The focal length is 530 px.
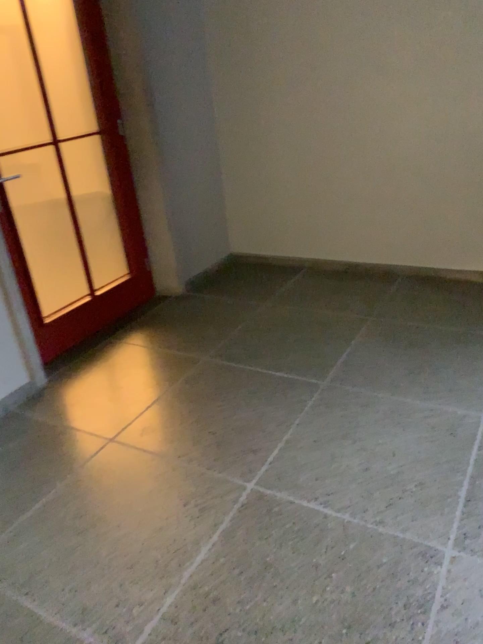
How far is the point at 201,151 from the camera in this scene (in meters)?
3.75

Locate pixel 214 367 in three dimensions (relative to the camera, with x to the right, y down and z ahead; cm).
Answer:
(-13, 27, 270)

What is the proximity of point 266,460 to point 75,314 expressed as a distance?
63.2 inches

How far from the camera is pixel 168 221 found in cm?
343

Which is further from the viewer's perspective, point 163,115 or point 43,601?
point 163,115

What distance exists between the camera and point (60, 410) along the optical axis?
2465mm

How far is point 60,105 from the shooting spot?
2.78 metres

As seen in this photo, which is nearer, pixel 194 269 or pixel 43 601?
pixel 43 601

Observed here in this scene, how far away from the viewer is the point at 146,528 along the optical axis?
1770 mm

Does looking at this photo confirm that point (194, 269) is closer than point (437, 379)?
No

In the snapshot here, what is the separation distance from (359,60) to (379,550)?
270cm

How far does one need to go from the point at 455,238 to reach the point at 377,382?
1334mm

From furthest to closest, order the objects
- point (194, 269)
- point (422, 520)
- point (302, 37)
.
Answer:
point (194, 269), point (302, 37), point (422, 520)

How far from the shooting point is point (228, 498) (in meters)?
1.86

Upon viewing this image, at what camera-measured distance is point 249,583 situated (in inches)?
60.9

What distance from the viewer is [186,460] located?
2064 mm

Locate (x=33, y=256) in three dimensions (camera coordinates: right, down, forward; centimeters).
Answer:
(-108, -30, 276)

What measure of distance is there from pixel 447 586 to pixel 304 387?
1.10m

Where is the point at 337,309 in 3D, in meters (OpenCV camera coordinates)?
(0.58, -0.03, 3.17)

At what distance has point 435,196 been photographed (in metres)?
3.22

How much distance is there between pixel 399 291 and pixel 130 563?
7.58 feet

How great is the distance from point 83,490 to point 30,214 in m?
1.48

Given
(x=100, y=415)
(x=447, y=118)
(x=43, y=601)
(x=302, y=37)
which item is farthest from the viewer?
(x=302, y=37)
